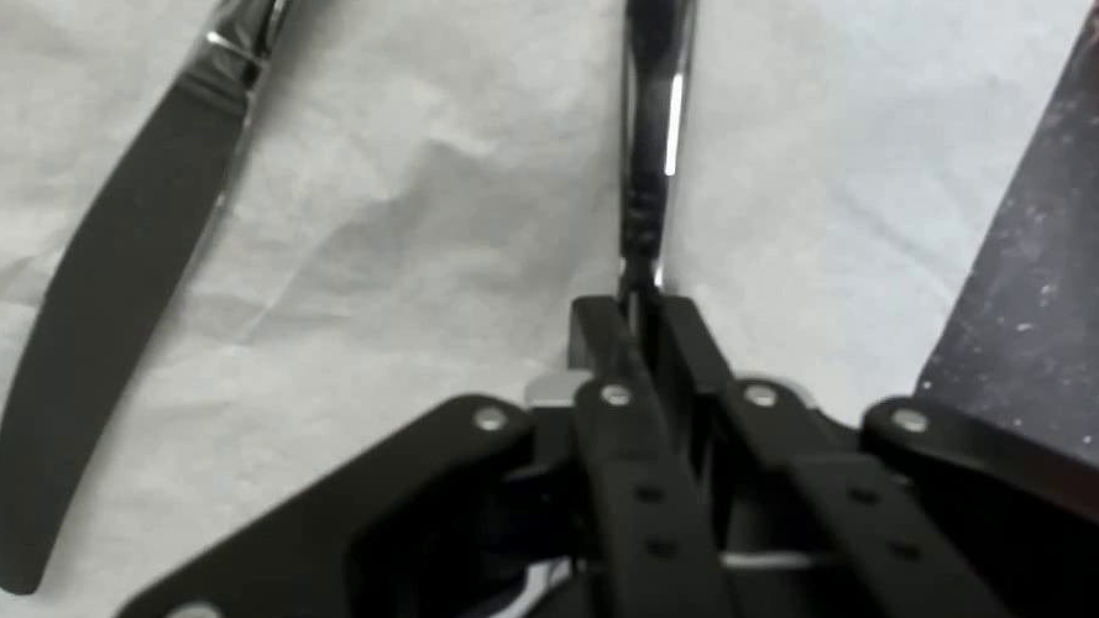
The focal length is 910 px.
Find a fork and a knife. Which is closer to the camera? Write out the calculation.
Fork: at (663, 46), depth ≈ 15.1 cm
Knife: at (105, 302), depth ≈ 17.2 cm
Depths: 15.1 < 17.2
Closer: fork
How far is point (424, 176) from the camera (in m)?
0.166
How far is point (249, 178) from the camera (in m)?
0.166
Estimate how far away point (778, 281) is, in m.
0.174
